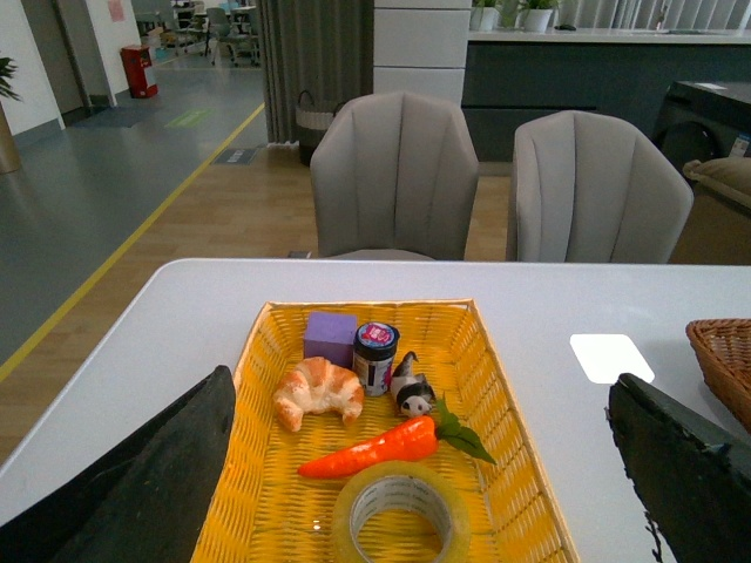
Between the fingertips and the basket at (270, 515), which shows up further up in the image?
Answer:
the fingertips
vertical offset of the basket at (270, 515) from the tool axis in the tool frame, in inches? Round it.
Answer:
12 in down
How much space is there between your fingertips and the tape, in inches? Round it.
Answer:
13 in
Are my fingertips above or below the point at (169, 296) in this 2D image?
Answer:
below
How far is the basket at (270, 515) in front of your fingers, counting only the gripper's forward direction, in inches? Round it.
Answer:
7 in
